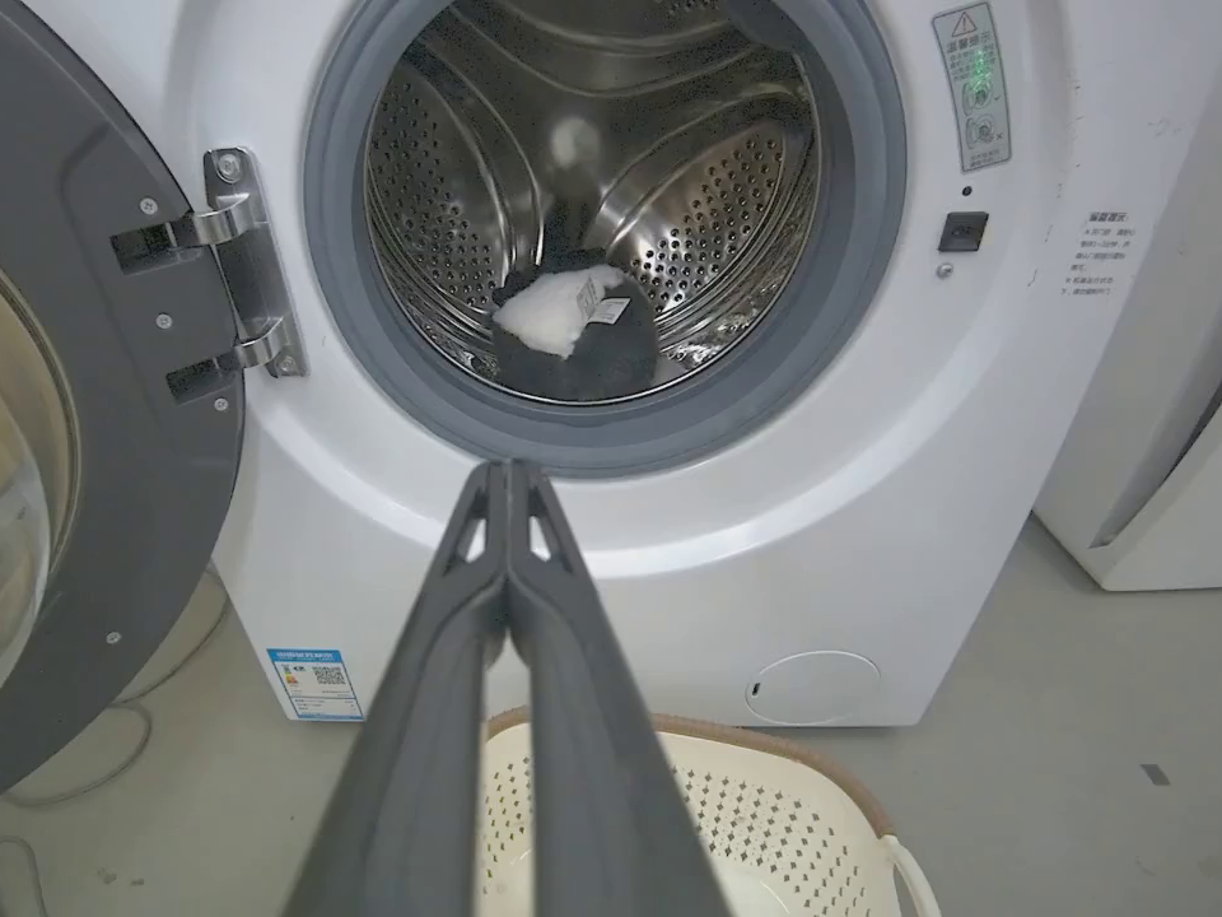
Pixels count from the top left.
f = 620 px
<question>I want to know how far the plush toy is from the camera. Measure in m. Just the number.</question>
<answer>0.496</answer>
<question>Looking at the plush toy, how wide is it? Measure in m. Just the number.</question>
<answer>0.135</answer>
